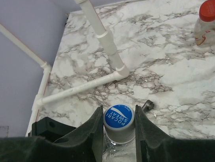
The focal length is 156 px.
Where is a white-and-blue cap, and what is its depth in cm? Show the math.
Location: (119, 119)
Endpoints: (119, 104), (119, 144)
Size in the image = 144 - 104 = 40 px
Actual size: about 3.5 cm
Distance = focal length * actual size / size in the image = 156 * 3.5 / 40 = 13.7 cm
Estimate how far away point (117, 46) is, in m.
0.57
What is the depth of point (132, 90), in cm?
50.2
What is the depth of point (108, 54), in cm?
42.8
